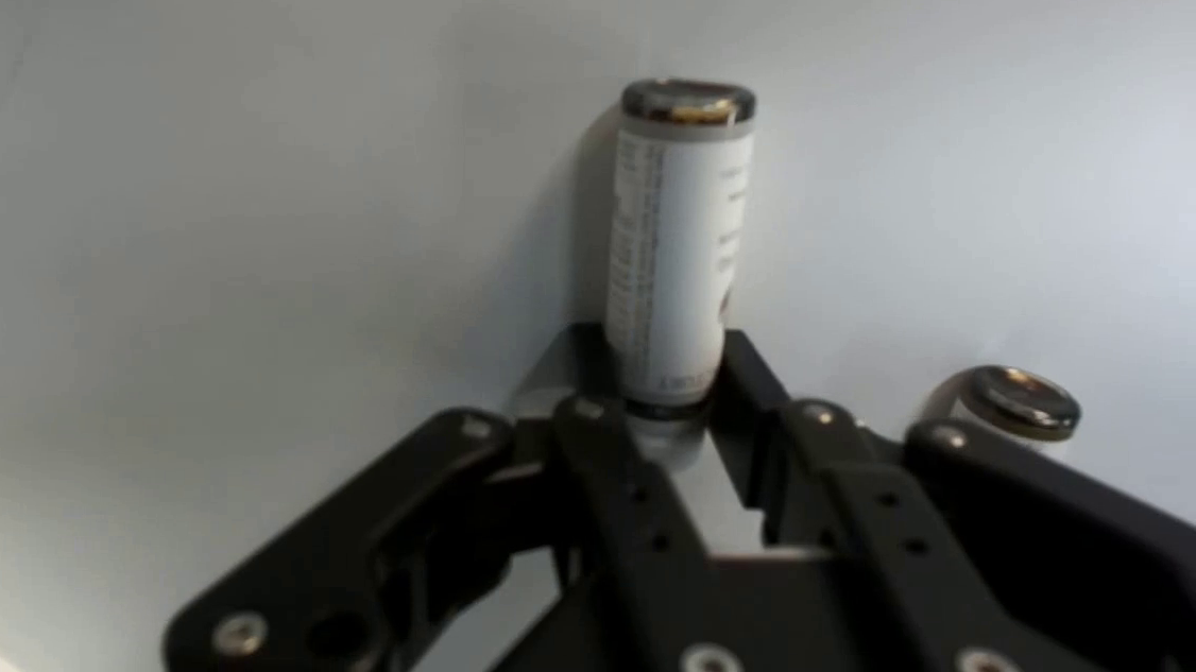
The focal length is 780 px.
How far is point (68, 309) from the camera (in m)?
0.16
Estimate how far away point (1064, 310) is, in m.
0.19
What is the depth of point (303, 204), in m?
0.15
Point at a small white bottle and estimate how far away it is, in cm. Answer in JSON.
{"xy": [681, 246], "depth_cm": 14.1}
